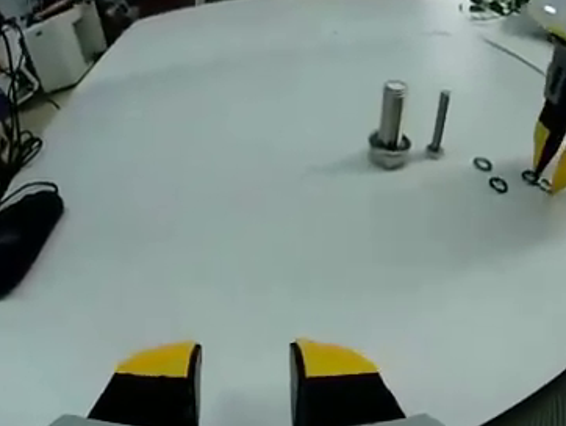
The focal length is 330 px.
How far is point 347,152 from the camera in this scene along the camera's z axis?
0.920ft

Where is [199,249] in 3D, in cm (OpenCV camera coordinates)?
(-5.6, 2.5, 21.8)

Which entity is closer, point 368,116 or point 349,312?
point 349,312

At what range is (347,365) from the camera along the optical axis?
0.096 meters

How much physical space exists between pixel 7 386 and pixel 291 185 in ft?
0.852

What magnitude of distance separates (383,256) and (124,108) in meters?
0.368

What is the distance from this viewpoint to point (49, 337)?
0.169 metres

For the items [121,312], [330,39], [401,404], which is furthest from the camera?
[330,39]

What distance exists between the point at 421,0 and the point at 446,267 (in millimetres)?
983

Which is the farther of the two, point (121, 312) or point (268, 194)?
point (268, 194)

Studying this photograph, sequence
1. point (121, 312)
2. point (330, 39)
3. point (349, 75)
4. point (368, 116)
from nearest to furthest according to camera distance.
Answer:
point (121, 312)
point (368, 116)
point (349, 75)
point (330, 39)

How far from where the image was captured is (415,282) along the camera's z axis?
188mm

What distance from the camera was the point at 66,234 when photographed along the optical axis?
0.235 meters

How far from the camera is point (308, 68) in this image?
422mm

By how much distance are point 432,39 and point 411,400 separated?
594 mm

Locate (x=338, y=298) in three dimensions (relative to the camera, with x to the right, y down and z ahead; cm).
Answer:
(3.3, 4.9, 18.7)

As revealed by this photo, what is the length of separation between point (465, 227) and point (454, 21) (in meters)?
0.706

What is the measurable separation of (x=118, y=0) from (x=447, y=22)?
408.5 centimetres

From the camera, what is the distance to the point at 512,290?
17.4cm

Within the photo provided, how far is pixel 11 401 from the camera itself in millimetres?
132

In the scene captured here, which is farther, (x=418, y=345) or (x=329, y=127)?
(x=329, y=127)

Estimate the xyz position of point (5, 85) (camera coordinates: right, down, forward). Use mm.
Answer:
(-1708, -793, 1406)

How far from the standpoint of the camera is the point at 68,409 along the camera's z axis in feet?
0.447
